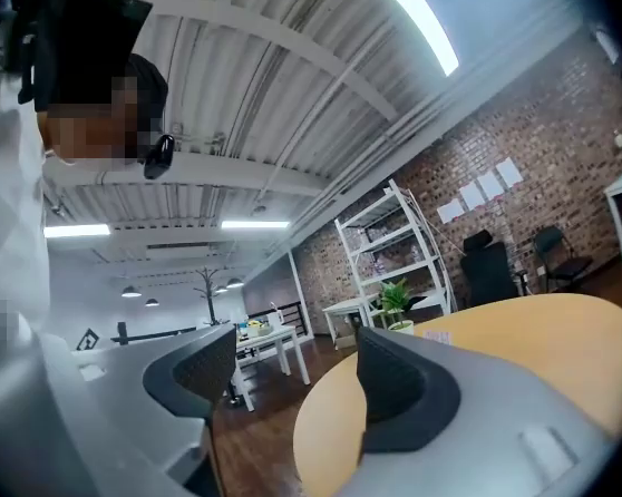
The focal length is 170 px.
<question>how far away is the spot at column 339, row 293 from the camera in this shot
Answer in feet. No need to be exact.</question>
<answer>11 ft</answer>
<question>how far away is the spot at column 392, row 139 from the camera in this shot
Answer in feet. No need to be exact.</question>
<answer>6 ft</answer>
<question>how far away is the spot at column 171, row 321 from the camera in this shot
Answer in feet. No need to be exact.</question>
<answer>14 ft</answer>
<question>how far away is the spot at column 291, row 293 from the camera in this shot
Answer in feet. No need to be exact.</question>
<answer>15 ft</answer>
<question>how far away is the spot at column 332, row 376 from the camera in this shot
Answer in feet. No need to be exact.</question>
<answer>2 ft</answer>
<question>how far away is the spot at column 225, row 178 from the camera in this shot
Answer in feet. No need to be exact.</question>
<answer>6 ft</answer>
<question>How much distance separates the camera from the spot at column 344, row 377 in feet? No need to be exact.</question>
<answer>2 ft</answer>
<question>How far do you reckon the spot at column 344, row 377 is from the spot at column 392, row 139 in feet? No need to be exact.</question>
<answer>9 ft</answer>
